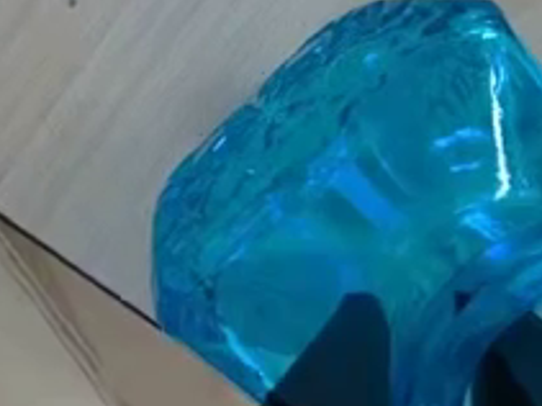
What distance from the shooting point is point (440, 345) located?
0.09 metres

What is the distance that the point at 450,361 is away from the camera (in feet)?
0.30

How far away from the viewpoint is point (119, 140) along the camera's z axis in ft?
0.76

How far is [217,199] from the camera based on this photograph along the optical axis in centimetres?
13.0

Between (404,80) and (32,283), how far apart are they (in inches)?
8.23

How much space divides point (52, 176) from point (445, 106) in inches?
5.85

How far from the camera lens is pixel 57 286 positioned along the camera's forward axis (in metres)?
0.29

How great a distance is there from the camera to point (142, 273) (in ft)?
0.78

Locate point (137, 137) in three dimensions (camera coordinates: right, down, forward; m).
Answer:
(-0.035, -0.018, 0.230)

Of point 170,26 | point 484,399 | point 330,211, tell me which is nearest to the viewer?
point 484,399

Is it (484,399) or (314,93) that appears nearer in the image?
(484,399)

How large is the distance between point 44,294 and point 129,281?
0.07 meters

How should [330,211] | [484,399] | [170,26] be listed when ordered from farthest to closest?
[170,26]
[330,211]
[484,399]

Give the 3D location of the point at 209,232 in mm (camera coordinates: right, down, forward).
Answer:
(-9, 4, 126)

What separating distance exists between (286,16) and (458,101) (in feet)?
0.36

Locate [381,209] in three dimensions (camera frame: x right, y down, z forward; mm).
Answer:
(15, 1, 112)

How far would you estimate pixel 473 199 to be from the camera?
0.11 meters

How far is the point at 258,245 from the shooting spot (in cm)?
11.8

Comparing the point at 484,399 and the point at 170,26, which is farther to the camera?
the point at 170,26

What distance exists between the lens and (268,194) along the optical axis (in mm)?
120
